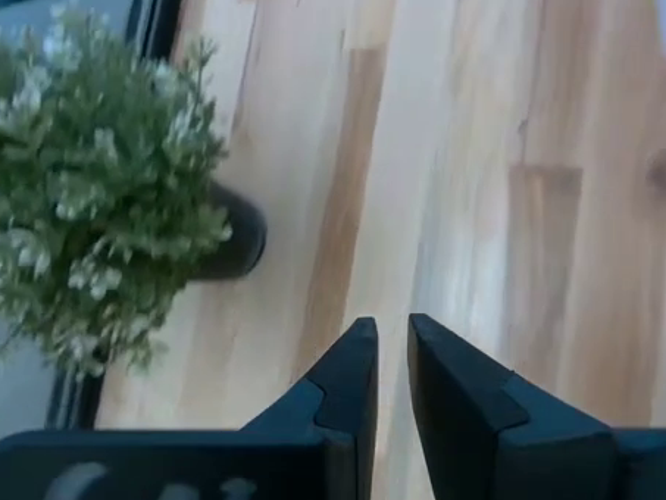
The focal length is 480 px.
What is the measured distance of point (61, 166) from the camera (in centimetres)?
19.2

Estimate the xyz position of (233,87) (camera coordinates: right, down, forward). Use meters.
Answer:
(-0.083, -0.136, 0.400)

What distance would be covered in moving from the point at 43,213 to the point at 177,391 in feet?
0.763

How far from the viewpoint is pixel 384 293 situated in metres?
0.305

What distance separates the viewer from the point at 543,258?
0.856 ft

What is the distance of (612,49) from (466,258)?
5.53 inches

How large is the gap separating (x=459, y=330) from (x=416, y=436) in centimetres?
6.8

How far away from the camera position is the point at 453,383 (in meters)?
0.071

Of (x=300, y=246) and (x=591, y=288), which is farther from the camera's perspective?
(x=300, y=246)

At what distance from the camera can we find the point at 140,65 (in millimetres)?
243

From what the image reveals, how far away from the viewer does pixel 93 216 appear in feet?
0.642

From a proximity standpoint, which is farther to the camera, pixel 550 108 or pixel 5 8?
pixel 5 8

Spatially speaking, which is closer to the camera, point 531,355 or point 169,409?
point 531,355

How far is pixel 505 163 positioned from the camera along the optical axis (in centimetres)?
27.9

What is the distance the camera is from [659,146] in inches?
9.48

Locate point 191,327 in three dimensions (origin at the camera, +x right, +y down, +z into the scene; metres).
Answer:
(-0.112, 0.062, 0.382)

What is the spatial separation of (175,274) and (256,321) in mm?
129

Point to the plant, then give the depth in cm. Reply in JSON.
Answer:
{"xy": [44, 175], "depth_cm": 19.0}
